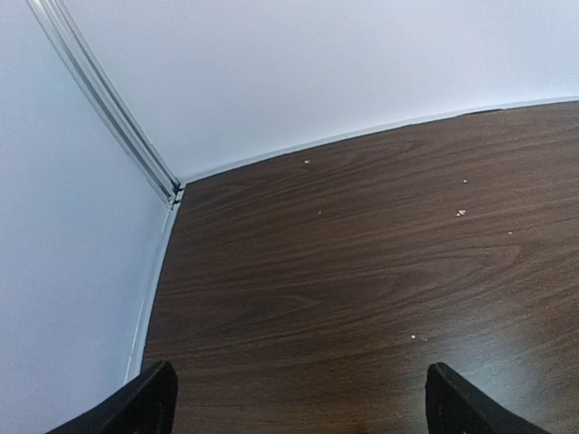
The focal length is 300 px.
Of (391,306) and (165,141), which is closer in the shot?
(391,306)

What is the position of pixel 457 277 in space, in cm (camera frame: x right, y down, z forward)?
(14.3, 4.6, 24.4)

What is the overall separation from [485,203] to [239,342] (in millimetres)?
286

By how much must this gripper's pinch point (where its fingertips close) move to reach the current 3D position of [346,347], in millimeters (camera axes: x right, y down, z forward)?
(40, 48, 144)

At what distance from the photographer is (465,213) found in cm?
28.1

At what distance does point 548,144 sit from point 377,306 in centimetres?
32.4

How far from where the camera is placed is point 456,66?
1.133 feet

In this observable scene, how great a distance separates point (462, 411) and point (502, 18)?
1.526 ft

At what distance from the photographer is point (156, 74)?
0.357 metres

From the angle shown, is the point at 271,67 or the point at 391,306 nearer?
the point at 391,306

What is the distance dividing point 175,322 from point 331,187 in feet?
0.778

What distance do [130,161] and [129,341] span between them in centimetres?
27.1

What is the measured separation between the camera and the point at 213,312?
297 mm

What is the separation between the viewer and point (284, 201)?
37.1cm

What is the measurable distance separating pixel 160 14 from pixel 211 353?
40.2 cm

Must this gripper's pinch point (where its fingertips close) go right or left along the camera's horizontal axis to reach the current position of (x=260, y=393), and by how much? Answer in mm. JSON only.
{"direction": "left", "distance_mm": 32}

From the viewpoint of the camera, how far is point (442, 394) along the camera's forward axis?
0.079 metres

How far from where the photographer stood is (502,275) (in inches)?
9.01

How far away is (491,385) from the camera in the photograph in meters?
0.177

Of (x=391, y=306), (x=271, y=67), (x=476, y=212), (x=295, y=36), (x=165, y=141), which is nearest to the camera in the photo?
(x=391, y=306)

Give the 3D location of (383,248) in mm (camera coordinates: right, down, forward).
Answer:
(84, 22, 288)

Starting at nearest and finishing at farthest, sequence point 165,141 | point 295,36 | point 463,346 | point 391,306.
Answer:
point 463,346 → point 391,306 → point 295,36 → point 165,141

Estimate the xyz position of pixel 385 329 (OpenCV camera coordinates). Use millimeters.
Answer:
(74, 86, 237)

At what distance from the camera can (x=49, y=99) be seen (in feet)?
0.885

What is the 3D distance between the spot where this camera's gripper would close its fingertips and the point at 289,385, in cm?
15.8

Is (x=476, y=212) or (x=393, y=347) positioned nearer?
(x=393, y=347)

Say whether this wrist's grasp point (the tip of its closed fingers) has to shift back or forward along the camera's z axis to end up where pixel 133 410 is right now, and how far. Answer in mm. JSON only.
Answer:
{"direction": "back", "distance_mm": 28}
